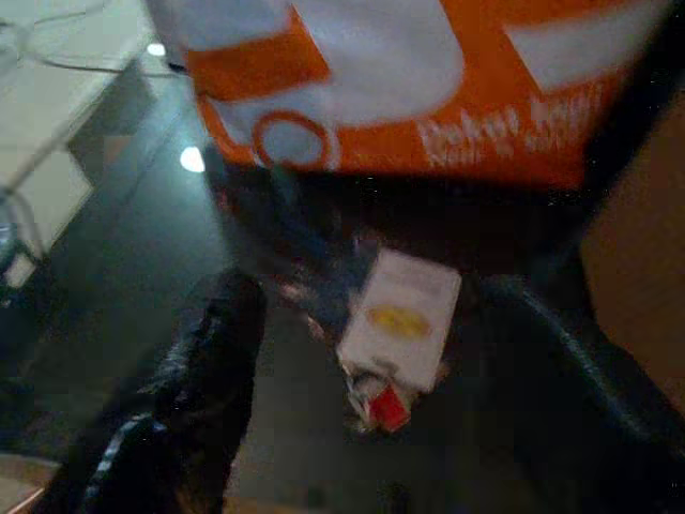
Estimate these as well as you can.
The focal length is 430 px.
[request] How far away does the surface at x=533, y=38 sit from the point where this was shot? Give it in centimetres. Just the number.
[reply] 21
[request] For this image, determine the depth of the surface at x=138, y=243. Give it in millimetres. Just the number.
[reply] 287
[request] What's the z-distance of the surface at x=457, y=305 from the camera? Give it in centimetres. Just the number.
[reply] 25
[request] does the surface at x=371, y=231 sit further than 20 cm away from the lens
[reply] Yes
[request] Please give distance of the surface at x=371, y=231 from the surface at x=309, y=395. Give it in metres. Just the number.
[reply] 0.11
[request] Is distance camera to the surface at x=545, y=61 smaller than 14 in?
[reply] Yes
